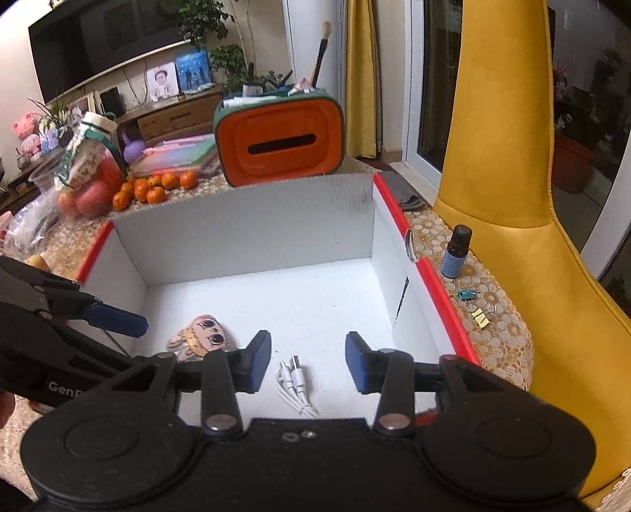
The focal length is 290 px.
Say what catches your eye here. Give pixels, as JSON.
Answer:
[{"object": "white cable", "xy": [295, 385]}]

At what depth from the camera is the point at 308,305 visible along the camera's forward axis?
0.972 ft

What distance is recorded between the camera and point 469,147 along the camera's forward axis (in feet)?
1.097

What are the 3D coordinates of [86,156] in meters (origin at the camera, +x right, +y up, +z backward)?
(-0.438, 0.221, -0.423)

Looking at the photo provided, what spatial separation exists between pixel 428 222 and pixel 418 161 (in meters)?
1.220

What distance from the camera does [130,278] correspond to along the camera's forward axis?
28.9 cm

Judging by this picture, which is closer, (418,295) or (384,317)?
(418,295)

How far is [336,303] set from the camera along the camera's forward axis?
295 mm

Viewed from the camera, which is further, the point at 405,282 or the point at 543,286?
the point at 543,286

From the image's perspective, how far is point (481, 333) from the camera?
25.1 cm

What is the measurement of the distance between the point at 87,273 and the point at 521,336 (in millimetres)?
426

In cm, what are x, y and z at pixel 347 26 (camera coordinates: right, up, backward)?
(18.2, 114.8, -103.7)

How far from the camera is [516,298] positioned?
1.078 ft

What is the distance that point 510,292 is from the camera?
0.333 metres

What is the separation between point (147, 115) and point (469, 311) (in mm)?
1736

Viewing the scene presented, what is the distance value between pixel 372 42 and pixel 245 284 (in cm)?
142.1

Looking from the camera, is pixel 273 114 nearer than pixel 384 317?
No

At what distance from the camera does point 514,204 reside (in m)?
0.314
